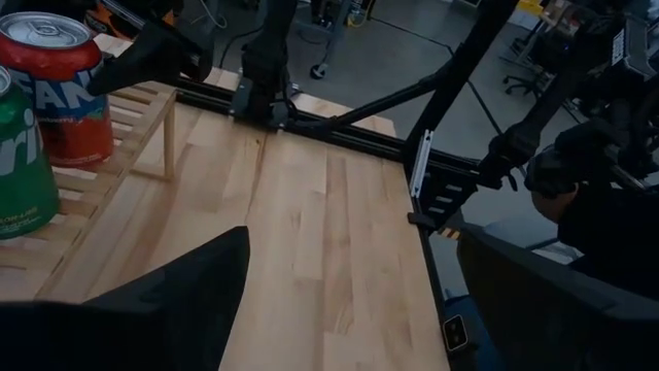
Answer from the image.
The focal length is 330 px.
What's the along-axis gap between the gripper tips and the slim can at x=51, y=58? Tell me briefly. -> 16.3 cm more.
How far is the green aluminium can at x=28, y=189 from the end of the gripper fingers? Tell me briefly. -> About 25.7 cm straight-line.
Before grasping the slim can at x=51, y=58, does the gripper need to go left? -> Yes.
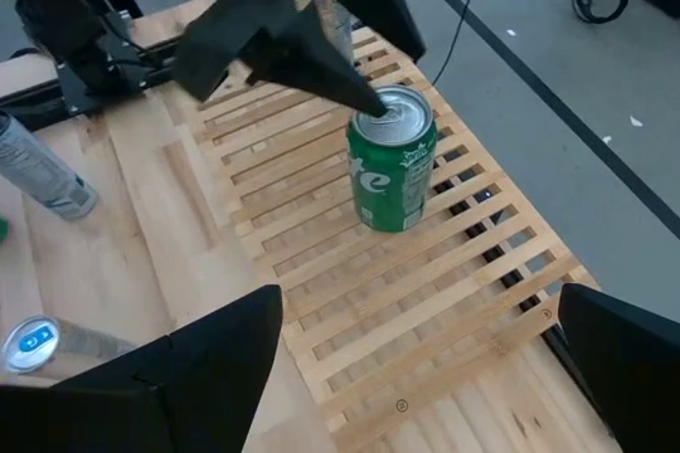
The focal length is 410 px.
What's the along-axis gap between the gripper tips and the green aluminium soda can at x=392, y=140? Tell me briefly. -> 17.6 cm more.
